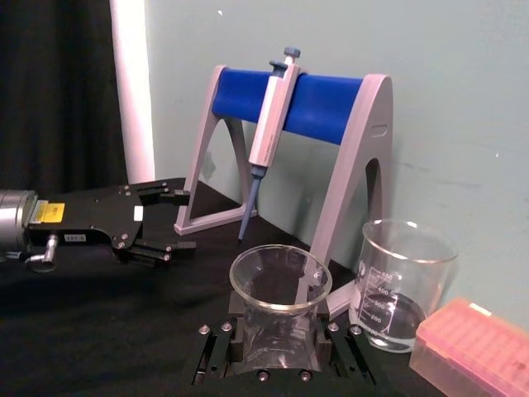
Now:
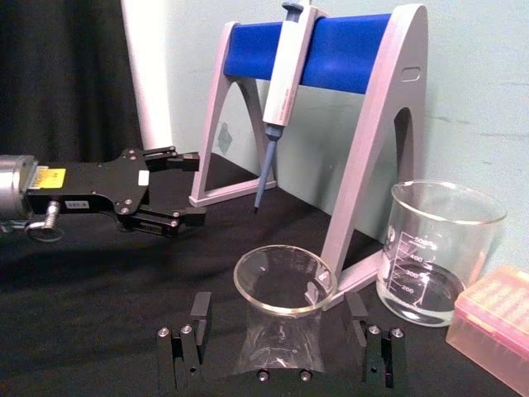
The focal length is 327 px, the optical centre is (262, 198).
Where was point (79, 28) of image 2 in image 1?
[70, 55]
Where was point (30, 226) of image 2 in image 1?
[30, 258]
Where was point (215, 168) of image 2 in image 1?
[199, 195]
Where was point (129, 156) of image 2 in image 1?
[124, 192]
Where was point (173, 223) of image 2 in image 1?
[166, 257]
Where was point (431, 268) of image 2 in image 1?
[397, 298]
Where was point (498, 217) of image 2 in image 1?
[451, 256]
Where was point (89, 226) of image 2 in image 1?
[76, 252]
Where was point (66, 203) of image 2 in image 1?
[65, 237]
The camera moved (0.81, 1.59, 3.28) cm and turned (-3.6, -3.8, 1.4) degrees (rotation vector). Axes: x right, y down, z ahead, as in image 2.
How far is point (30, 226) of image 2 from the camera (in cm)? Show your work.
Same point in image 1: (30, 258)
Lens distortion: small
Without the rotation = (30, 258) rotated by (3.6, 3.8, -1.4) degrees = (64, 240)
Disparity in x = 64 - 30 = 34 px
Pixels from centre = 64 - 262 = -198 px
Depth = (focal length × move right - pixels from centre × move ahead) / disparity = (327 × 0.81 - (-198) × 3.28) / 34 = (264.87 - (-649.44)) / 34 = 914.31 / 34 = 26.9 cm
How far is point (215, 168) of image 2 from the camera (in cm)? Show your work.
Same point in image 1: (199, 195)
Lens distortion: small
Without the rotation = (199, 195) rotated by (3.6, 3.8, -1.4) degrees = (221, 176)
Disparity in y = 176 - 168 = 8 px, too small to triangulate
Estimated depth ≈ 70.3 cm
